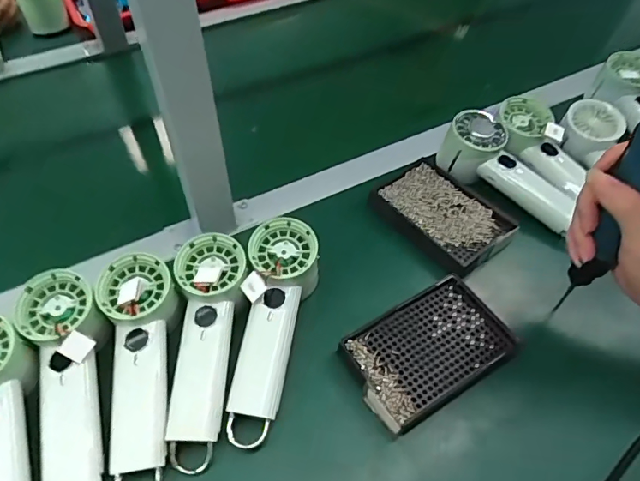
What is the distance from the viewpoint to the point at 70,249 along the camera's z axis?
821 millimetres

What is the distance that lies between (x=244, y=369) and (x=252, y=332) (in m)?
0.032

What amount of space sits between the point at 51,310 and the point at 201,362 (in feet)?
0.458

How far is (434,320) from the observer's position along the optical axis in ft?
1.465

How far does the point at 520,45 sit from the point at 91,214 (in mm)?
1163

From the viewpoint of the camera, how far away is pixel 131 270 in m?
0.429

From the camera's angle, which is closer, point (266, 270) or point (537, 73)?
point (266, 270)

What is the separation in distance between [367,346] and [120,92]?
0.609 metres

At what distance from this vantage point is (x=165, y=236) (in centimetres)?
51.8

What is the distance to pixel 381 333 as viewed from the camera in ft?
1.433

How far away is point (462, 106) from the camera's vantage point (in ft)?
5.305

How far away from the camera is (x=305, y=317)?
46.2 cm

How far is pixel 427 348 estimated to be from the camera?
0.429 meters

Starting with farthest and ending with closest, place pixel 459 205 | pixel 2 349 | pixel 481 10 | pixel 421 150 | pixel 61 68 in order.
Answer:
pixel 481 10 → pixel 61 68 → pixel 421 150 → pixel 459 205 → pixel 2 349

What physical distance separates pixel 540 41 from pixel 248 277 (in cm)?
128.2

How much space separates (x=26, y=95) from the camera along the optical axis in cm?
74.8

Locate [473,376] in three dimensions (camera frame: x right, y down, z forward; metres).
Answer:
(0.132, 0.117, 0.412)

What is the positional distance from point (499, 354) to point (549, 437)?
87 mm

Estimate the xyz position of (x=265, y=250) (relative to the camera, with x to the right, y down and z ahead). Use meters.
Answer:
(-0.052, 0.010, 0.447)

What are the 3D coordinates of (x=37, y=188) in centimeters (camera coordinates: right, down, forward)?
(-46.3, -8.5, 76.6)

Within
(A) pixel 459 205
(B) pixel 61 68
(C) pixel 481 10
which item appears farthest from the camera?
(C) pixel 481 10

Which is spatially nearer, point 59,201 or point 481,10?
point 59,201

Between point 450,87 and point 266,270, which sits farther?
point 450,87
